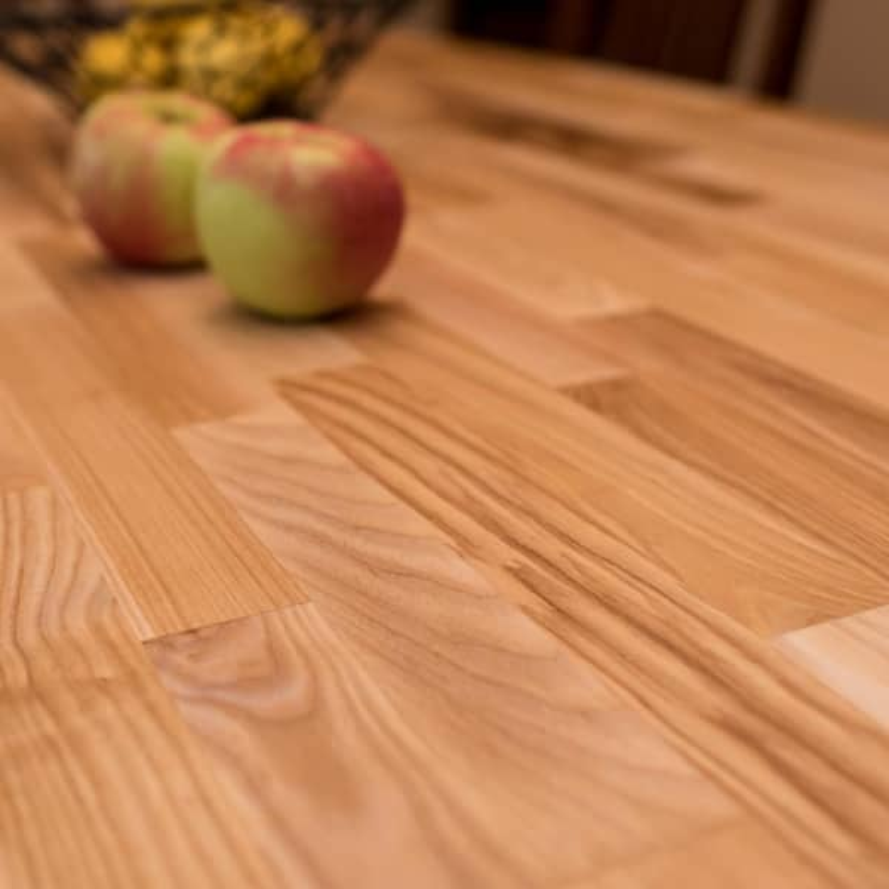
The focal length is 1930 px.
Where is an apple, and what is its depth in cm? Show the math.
Pixel: (297, 217)
Endpoints: (197, 187), (394, 246)
Size in the image = sqrt((394 - 197)^2 + (246 - 187)^2) = 206 px
Physical size: about 7.6 cm
Depth = focal length * physical size / size in the image = 1930 * 7.6 / 206 = 71.2 cm
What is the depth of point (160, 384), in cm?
66.5
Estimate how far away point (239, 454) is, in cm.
61.5
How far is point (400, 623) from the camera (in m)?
0.534
